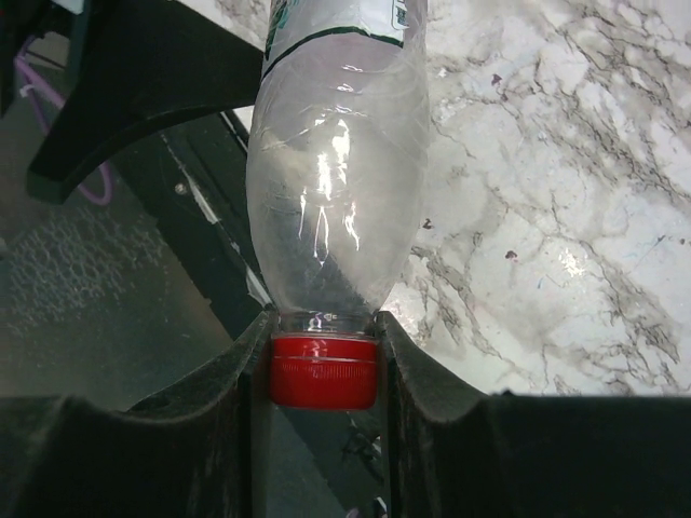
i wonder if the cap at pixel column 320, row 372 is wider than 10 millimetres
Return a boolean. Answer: true
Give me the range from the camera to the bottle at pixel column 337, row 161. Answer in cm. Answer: around 11.8 centimetres
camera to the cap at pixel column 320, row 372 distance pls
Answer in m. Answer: around 0.105 metres
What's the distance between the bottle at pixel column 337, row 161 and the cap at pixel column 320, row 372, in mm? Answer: around 57 millimetres
